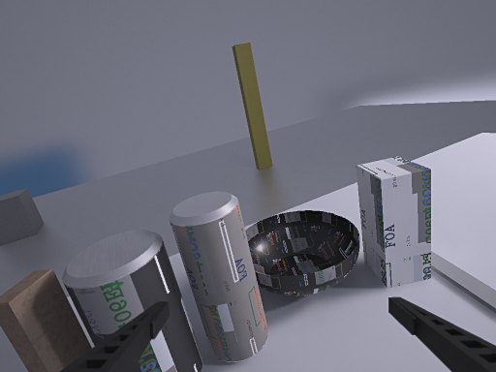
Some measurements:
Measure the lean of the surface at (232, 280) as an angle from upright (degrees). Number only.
0
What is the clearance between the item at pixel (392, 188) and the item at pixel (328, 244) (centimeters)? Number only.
0.9
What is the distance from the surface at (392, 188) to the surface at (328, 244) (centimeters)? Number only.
11.9
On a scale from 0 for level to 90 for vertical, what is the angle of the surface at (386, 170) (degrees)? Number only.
0
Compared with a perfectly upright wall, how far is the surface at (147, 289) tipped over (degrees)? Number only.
0
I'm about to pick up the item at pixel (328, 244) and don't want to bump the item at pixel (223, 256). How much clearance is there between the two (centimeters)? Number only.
0.7
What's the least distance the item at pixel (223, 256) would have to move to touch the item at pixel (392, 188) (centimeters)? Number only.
12.1
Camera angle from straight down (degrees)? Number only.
71
